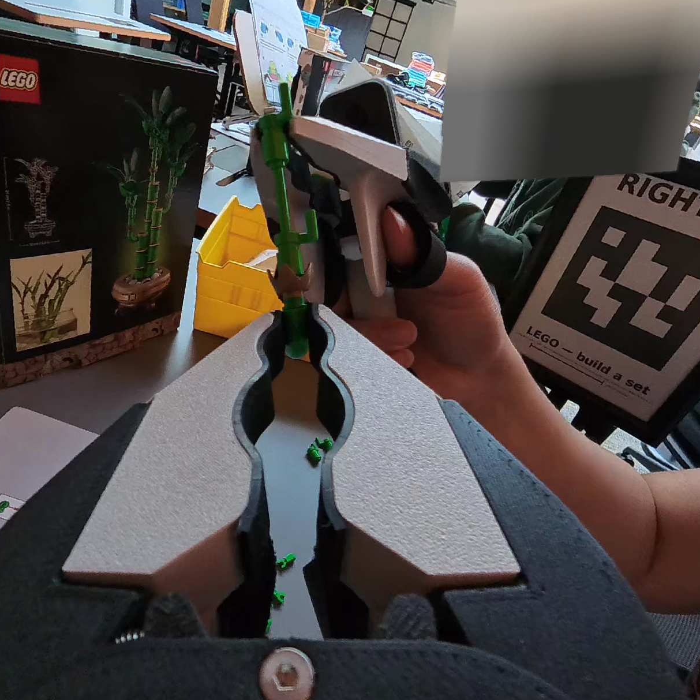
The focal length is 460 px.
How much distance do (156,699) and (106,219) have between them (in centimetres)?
39.0

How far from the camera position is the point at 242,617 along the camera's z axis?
29.3 centimetres

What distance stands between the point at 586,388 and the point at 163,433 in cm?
68.1

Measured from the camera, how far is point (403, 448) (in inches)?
3.36

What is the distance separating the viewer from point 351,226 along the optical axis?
241 mm

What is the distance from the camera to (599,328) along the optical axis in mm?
635

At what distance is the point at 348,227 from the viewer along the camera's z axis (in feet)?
0.789

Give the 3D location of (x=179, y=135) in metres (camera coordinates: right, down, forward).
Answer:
(-0.147, -0.182, 0.382)

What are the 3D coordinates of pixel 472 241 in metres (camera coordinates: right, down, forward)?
(0.245, -0.226, 1.005)

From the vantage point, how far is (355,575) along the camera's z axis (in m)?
0.072

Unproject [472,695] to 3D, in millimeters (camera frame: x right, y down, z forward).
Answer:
(12, 36, 50)

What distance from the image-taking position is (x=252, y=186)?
3.246 ft

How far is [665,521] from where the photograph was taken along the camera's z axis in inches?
13.98

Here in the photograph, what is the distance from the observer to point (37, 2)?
1992mm
